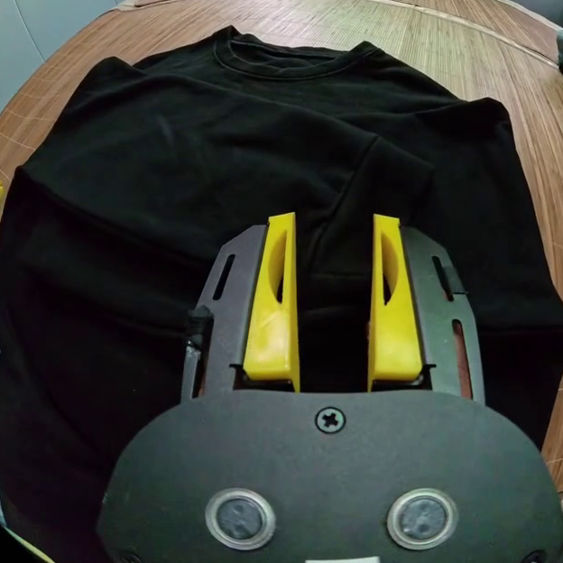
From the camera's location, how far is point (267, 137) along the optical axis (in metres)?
0.32

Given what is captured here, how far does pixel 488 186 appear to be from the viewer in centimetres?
25.8

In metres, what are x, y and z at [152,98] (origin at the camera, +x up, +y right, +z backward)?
(0.342, -0.280, -0.394)

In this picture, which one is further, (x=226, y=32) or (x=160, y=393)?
(x=226, y=32)

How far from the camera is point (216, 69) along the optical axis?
15.51 inches

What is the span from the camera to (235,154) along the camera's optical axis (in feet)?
1.05

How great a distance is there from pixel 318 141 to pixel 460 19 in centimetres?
90.0

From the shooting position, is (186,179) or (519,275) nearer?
(519,275)

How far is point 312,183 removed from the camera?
0.30 m

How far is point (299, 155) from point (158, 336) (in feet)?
0.92

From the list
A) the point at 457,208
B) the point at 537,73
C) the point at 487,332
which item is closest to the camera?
the point at 487,332

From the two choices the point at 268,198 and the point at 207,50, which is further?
the point at 207,50

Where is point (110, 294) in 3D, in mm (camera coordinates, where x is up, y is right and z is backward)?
(-25, -211, -282)

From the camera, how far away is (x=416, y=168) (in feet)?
0.91

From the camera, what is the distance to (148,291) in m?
0.28

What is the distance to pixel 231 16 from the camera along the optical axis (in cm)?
49.7

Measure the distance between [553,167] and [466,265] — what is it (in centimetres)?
35.7

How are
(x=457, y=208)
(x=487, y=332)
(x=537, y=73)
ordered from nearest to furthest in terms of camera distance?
(x=487, y=332)
(x=457, y=208)
(x=537, y=73)

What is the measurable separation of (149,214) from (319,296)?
24.5 centimetres

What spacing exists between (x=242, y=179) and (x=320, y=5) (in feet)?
2.43

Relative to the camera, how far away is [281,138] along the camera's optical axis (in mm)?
321

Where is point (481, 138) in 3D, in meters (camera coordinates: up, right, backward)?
(0.214, 0.308, -0.268)

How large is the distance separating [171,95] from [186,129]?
13.4 cm
